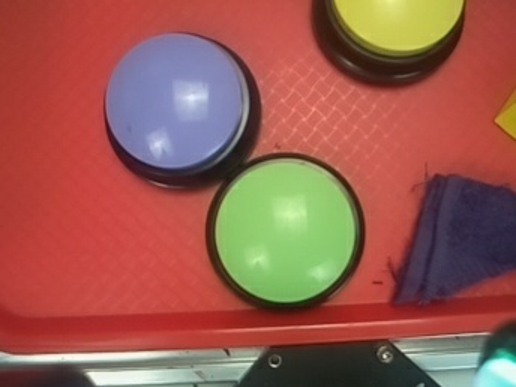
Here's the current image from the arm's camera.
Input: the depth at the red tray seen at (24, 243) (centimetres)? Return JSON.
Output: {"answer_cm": 27.7}
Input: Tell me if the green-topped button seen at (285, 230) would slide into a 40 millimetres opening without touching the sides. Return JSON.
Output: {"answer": false}
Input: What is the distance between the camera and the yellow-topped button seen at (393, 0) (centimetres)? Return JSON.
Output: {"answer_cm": 25.1}
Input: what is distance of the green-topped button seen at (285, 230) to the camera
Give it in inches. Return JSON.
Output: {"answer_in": 9.7}
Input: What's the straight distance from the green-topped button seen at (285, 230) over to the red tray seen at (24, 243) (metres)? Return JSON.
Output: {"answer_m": 0.153}
